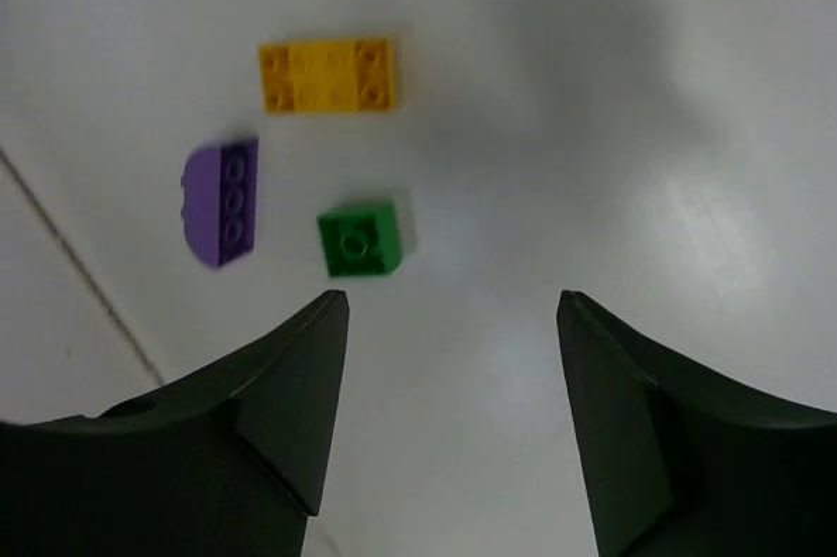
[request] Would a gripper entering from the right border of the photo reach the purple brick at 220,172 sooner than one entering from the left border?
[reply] no
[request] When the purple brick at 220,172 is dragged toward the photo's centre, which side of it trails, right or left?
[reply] left
